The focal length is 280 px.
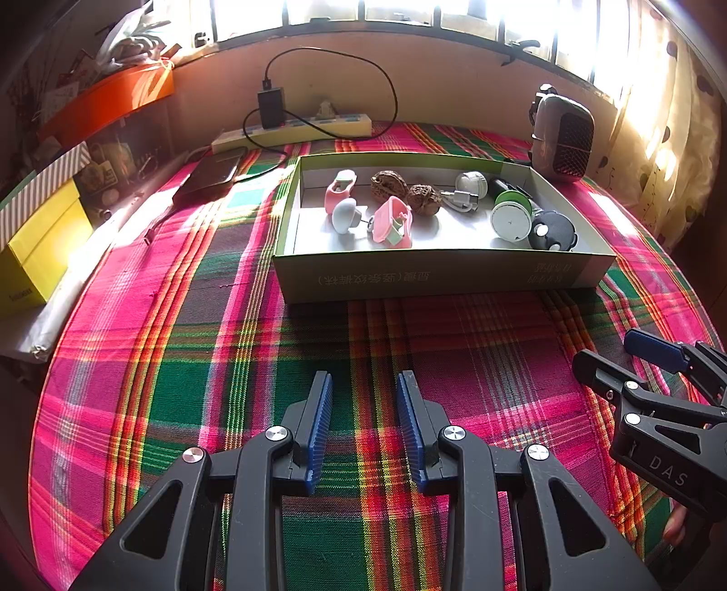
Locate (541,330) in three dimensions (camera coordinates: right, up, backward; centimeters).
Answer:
(11.0, -1.3, -14.8)

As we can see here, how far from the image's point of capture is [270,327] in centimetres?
15.0

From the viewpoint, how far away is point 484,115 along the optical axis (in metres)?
0.445

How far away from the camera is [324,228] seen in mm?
203

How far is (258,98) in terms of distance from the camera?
0.318 metres

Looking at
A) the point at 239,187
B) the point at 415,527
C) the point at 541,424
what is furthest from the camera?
the point at 239,187

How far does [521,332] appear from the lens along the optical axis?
5.82 inches

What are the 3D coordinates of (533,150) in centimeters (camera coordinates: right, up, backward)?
(24.3, 22.6, -29.9)

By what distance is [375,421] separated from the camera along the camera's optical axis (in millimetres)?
118

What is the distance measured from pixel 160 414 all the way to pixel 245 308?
0.270 feet

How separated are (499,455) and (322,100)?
573 millimetres

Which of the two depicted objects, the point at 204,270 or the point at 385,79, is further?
the point at 385,79

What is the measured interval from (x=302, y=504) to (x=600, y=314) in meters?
0.226

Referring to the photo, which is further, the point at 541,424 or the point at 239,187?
the point at 239,187

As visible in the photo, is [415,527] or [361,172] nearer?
[415,527]

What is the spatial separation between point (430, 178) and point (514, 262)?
5.73 inches

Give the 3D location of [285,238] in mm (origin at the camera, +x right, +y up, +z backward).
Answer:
(-47, 42, -159)

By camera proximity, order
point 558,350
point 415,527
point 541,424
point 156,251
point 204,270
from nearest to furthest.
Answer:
point 415,527 < point 541,424 < point 558,350 < point 204,270 < point 156,251

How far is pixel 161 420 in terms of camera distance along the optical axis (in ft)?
0.365

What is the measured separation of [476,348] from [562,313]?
0.077m

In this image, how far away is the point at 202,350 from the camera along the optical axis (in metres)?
0.140

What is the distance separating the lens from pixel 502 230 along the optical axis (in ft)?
0.646

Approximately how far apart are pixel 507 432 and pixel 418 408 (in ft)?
0.193
